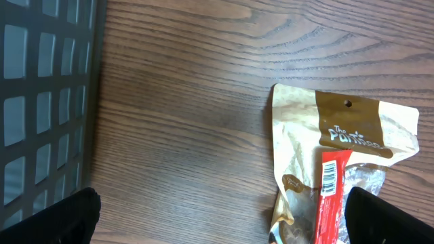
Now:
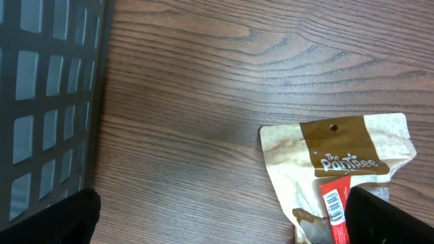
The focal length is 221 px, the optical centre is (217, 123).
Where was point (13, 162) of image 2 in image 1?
[5, 144]
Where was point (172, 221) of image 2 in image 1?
[173, 208]
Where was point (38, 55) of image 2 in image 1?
[27, 31]
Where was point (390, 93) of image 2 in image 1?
[397, 78]
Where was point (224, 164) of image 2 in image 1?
[224, 151]
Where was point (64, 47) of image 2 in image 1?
[55, 24]
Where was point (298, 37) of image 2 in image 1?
[302, 18]
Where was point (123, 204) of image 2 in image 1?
[122, 191]
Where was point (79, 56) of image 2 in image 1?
[73, 36]
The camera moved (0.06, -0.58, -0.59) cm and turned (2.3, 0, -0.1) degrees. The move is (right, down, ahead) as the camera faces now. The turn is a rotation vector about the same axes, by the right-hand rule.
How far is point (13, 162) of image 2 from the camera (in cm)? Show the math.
In image 1: (5, 144)
Lens distortion: small
Without the rotation = (5, 144) rotated by (-2.3, 0, 0.1) degrees = (4, 153)
Parallax in x = 4 - 13 = -9 px, too small to triangulate
Estimated depth ≈ 12.2 cm
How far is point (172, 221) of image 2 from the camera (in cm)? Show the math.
In image 1: (173, 208)
Lens distortion: small
Without the rotation = (173, 208) rotated by (-2.3, 0, 0.1) degrees = (172, 218)
Parallax in y = 218 - 221 = -3 px, too small to triangulate
Estimated depth ≈ 26.8 cm
